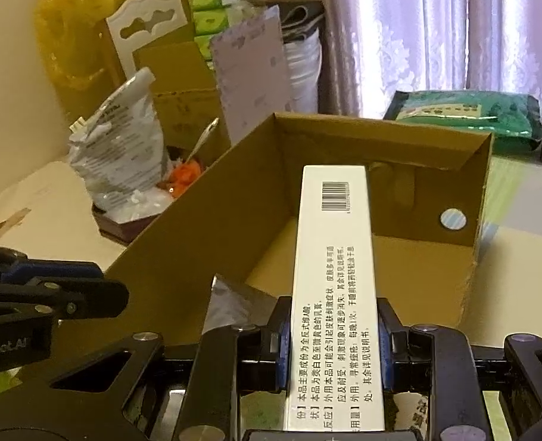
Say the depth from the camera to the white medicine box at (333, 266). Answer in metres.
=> The white medicine box at (333, 266) sits about 0.131 meters away.
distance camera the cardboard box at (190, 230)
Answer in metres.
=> Depth: 0.351 meters.
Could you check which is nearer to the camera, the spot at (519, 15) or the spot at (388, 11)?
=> Going with the spot at (519, 15).
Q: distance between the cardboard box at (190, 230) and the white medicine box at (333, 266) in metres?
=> Around 0.235 meters, point to point.
